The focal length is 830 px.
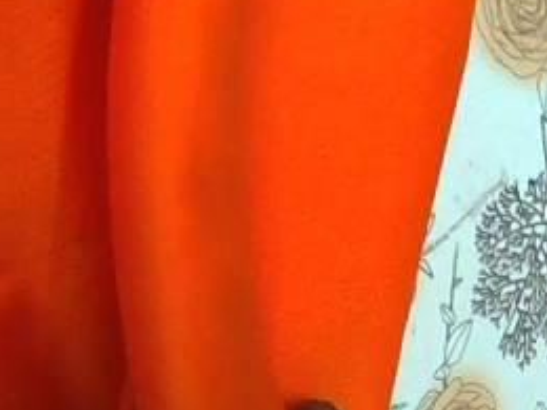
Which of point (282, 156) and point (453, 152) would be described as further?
point (453, 152)

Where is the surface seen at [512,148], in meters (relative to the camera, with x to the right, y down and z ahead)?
(0.057, -0.013, 0.201)

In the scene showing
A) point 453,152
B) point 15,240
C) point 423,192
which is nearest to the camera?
point 15,240

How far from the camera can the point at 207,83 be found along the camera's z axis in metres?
0.132

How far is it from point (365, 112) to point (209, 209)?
1.44 inches

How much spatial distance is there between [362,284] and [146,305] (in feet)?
0.145

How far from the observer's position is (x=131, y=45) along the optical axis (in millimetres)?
127

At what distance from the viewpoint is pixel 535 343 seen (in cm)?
20.7

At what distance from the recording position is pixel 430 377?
18.8 centimetres

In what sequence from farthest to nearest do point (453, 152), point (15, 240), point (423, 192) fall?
point (453, 152)
point (423, 192)
point (15, 240)

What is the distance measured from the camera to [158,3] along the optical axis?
5.06 inches

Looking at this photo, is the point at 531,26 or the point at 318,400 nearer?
the point at 318,400

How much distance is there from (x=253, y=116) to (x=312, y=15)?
0.068 ft

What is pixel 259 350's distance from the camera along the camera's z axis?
132 mm

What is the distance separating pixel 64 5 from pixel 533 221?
12.6 cm

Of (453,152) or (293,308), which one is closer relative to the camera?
(293,308)

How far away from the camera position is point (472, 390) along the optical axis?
0.195 metres

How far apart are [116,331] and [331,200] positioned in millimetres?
43

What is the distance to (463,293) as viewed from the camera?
0.633 feet

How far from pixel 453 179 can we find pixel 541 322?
0.047 metres

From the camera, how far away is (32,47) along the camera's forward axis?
0.427 ft

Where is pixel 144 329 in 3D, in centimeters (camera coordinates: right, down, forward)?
(-1.9, 1.8, 11.8)

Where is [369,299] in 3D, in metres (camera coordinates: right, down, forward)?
(0.017, 0.017, 0.147)
